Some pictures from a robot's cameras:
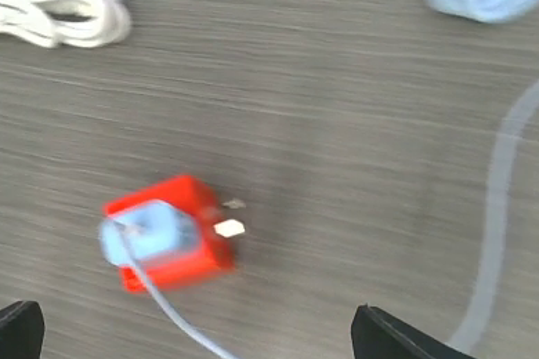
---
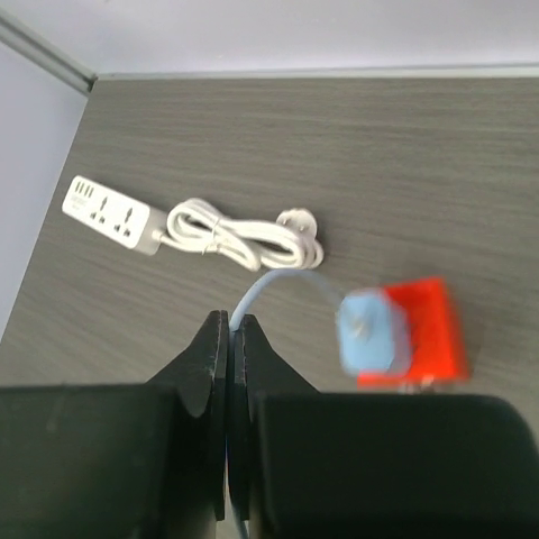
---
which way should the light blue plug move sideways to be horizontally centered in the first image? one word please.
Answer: right
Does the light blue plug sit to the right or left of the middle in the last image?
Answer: right
